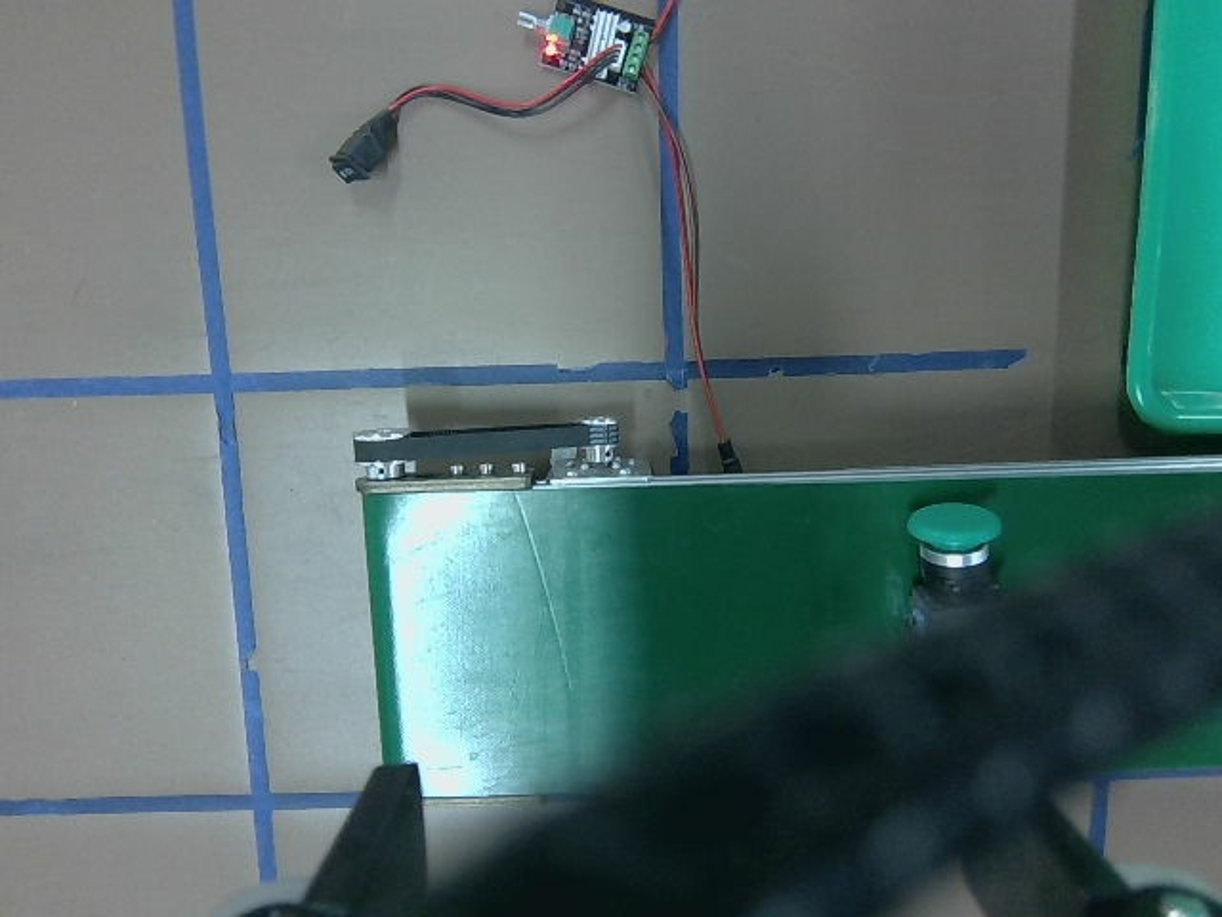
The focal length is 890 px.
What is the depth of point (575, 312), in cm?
46.6
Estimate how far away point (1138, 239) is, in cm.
43.9
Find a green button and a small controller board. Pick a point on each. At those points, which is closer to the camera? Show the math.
Green button: pixel (948, 526), depth ≈ 39.2 cm
Small controller board: pixel (579, 29), depth ≈ 43.6 cm
Compare the depths: 39.2 < 43.6
Answer: green button
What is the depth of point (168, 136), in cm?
45.0
